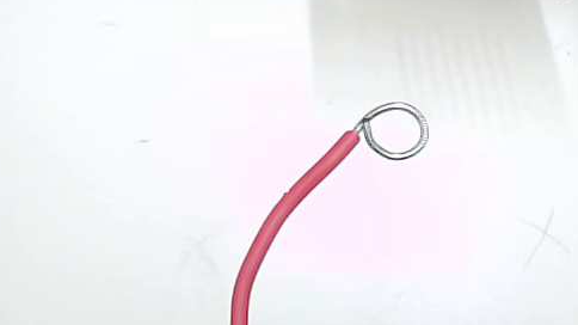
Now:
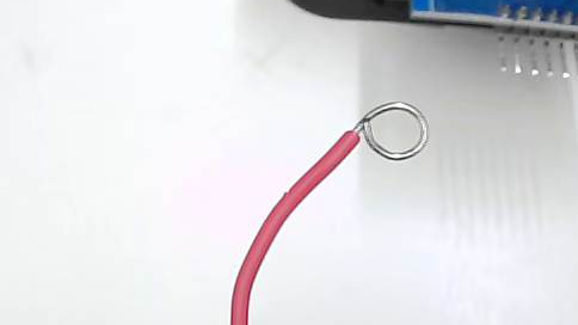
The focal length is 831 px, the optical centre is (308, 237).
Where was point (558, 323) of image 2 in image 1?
[548, 212]
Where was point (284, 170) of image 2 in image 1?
[231, 71]
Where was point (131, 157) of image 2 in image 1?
[67, 70]
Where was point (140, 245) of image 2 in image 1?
[75, 155]
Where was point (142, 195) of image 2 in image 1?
[78, 105]
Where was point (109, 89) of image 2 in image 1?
[44, 9]
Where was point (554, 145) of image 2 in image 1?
[522, 38]
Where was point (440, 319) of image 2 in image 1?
[415, 212]
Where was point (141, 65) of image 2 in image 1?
out of view
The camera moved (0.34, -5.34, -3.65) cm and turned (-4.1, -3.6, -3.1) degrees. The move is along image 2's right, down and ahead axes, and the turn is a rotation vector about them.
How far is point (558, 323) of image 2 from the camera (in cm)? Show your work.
In image 1: (548, 212)
Lens distortion: too large to triangulate
Estimated depth ≈ 28.9 cm
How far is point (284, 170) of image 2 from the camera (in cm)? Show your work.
In image 1: (231, 71)
Lens distortion: small
With the camera's turn undone = (231, 71) rotated by (4.1, 3.6, 3.1) degrees = (293, 6)
Shift in y = 6 − 170 = -164 px
Pixels from centre = 6 − 237 = -231 px
Depth = (focal length × move down − pixels from centre × move ahead) ÷ shift = (831 × (-5.34) − (-231) × (-3.65)) ÷ (-164) = (-4437.54 − 843.15) ÷ (-164) = -5280.69 ÷ (-164) = 32.2 cm
